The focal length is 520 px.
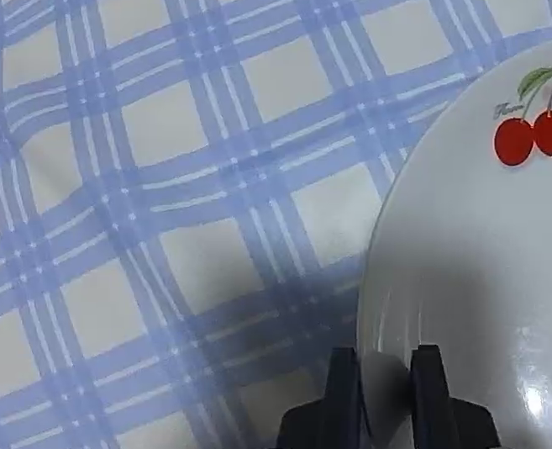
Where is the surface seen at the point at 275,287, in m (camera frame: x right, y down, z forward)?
(-0.001, 0.022, 0.178)

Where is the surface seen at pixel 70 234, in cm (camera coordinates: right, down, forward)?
(-7.9, 0.3, 18.7)

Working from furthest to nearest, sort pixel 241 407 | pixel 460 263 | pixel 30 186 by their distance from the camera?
pixel 30 186 > pixel 241 407 > pixel 460 263

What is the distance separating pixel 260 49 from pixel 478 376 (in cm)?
14.3

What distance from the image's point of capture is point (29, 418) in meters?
0.176

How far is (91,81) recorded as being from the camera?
199mm

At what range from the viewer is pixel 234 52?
0.196 metres

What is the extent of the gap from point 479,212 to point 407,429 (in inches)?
2.49

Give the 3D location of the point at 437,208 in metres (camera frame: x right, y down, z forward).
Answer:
(0.042, -0.004, 0.132)

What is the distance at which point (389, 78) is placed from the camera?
0.187 meters

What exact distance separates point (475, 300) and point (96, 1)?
196 mm

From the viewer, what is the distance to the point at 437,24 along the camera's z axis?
0.186m

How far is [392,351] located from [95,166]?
131 millimetres

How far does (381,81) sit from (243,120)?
0.054 meters

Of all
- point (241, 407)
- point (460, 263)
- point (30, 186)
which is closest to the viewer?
point (460, 263)

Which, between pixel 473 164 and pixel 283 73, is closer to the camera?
pixel 473 164

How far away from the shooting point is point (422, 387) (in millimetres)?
96

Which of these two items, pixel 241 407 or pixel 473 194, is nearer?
pixel 473 194

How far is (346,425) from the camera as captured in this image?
8.8cm

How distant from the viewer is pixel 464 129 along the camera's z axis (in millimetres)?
133

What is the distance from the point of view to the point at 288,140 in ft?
0.616

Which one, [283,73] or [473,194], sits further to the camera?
[283,73]

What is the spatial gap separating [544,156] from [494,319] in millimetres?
52
